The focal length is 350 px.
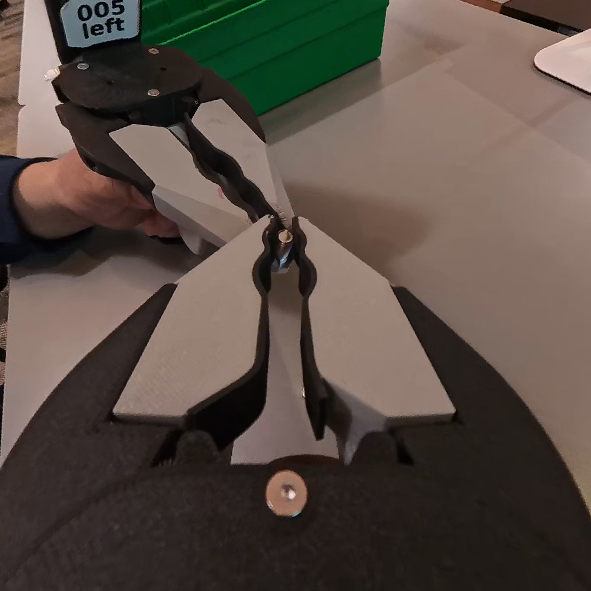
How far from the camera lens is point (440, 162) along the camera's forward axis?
278mm

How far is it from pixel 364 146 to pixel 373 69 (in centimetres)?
13.2

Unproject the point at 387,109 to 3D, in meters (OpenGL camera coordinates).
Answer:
(0.089, 0.184, -0.324)

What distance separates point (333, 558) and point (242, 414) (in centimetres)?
3.2

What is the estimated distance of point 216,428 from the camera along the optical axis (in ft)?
0.232

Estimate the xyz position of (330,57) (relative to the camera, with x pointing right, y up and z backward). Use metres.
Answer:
(0.036, 0.250, -0.337)

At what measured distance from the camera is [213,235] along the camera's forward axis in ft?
0.490

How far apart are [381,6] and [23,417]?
45.7 centimetres

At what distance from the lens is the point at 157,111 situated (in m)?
0.173

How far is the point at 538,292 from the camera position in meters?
0.215

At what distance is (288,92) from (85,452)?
0.374m

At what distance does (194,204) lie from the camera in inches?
5.77

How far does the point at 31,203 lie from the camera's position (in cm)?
26.0

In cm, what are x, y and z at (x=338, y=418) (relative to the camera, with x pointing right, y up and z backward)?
(0.8, -2.4, -7.4)

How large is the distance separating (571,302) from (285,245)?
7.05 inches

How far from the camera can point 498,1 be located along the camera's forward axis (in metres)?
0.391

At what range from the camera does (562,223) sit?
23.4cm
